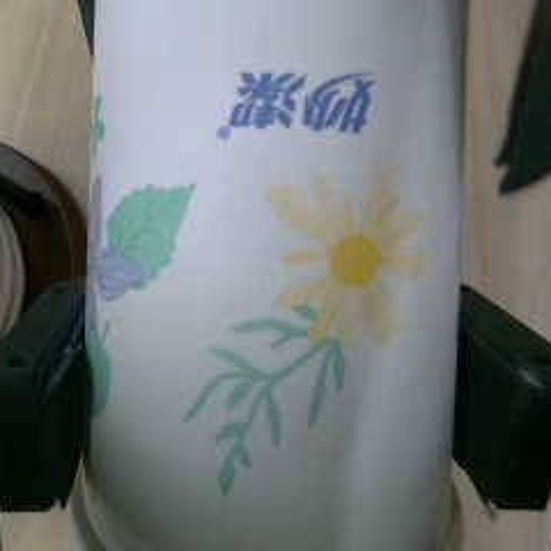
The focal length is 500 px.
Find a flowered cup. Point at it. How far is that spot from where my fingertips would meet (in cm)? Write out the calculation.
Where the fingertips would meet: pixel (249, 308), depth ~ 11.4 cm
Flowered cup: pixel (276, 214), depth ~ 4.9 cm
Forward = object depth - fingertip depth = 4.9 - 11.4 = -6.5 cm
Right of the fingertips ~ -0.3 cm
Down from the fingertips ~ -1.3 cm
Straight-line distance = sqrt(forward**2 + right**2 + down**2) = sqrt((-6.5)**2 + (-0.3)**2 + (-1.3)**2) = 6.6 cm
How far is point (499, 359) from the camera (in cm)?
6.2
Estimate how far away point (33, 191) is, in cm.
14.9
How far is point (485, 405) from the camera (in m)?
0.064
